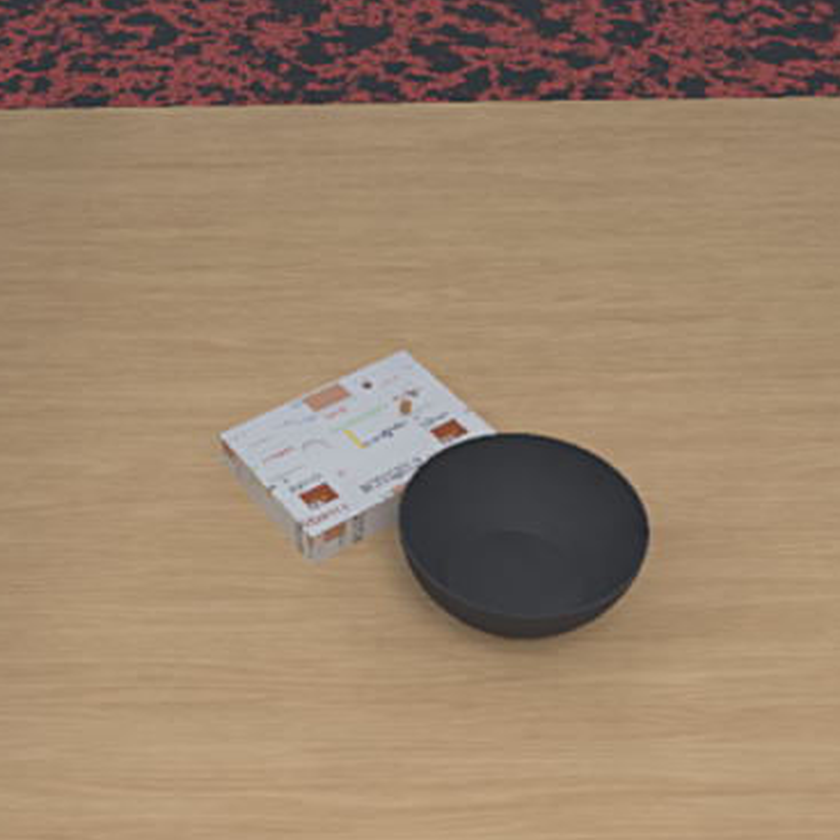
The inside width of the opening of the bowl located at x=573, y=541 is 12.4cm.
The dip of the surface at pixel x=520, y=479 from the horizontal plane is 60°.
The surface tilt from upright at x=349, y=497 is 90°.
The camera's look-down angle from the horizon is 43°.
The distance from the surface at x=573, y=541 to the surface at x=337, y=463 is 13.6cm.
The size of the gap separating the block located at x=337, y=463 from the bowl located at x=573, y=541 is 1.6cm.
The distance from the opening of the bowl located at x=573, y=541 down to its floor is 4.9cm.
